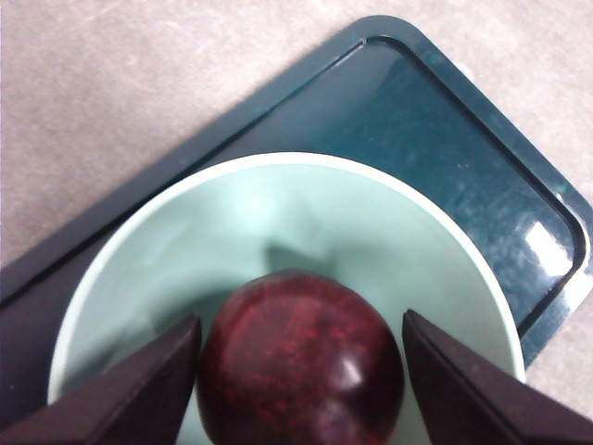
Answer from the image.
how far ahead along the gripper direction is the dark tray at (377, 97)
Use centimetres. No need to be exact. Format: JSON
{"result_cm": 10}
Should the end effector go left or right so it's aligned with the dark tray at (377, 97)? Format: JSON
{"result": "right"}
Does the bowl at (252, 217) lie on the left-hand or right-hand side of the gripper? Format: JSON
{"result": "left"}
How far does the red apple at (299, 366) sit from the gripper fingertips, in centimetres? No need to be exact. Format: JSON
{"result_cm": 3}
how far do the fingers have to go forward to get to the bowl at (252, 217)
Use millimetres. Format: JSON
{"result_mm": 30}
